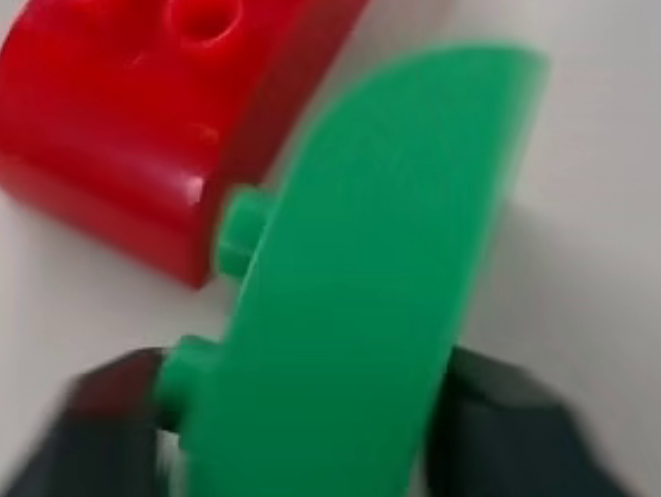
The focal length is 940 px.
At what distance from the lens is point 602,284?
115 millimetres

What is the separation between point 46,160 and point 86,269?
18mm

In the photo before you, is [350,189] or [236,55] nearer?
[350,189]

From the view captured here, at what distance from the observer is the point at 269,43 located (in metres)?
0.105

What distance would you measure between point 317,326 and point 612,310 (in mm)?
47

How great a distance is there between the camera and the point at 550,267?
0.116m

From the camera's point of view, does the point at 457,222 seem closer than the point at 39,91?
Yes

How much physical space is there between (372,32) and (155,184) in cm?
4.1

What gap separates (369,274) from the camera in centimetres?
8.1

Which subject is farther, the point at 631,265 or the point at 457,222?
the point at 631,265

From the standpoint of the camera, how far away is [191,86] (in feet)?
0.342

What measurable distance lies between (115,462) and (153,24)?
0.056m

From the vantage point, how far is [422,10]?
129mm

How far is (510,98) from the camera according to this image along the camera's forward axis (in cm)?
8.8

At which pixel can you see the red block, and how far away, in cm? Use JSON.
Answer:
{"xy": [189, 34], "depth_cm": 10.6}

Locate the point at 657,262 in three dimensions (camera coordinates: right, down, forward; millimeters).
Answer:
(38, 2, 115)

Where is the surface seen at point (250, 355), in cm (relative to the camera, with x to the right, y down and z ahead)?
(-0.7, 0.9, 8.1)

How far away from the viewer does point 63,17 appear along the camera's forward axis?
10.9 cm
